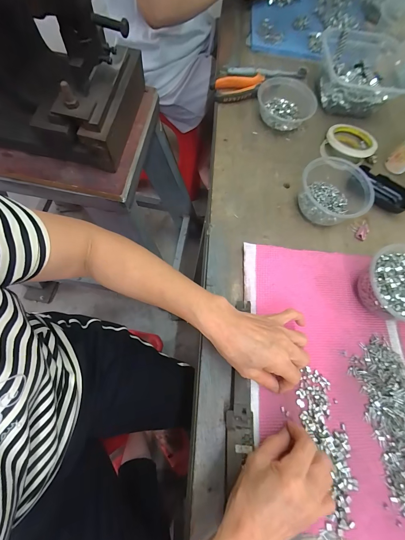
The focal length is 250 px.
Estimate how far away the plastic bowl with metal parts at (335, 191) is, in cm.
42.4
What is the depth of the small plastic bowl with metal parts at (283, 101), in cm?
49.6
